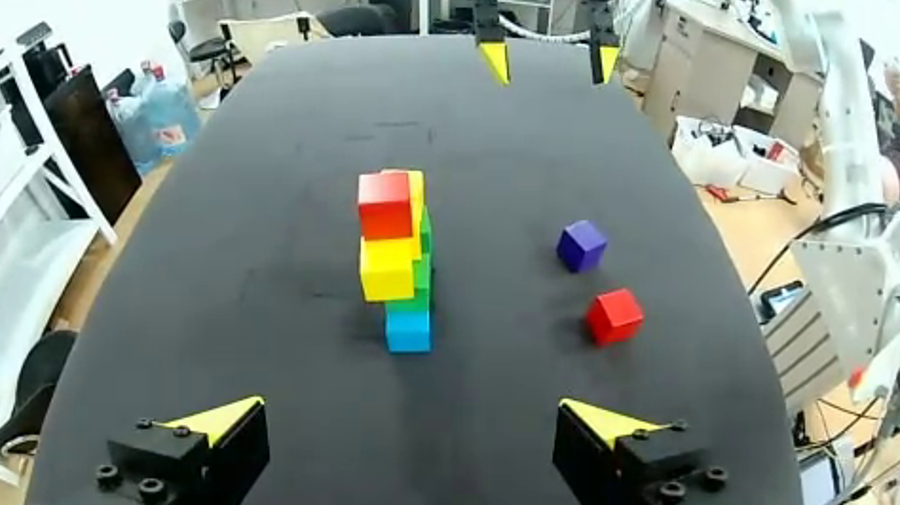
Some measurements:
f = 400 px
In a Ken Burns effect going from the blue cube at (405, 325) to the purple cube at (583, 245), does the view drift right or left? Right.
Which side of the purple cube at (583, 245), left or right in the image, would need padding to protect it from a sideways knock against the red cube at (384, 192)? Left.
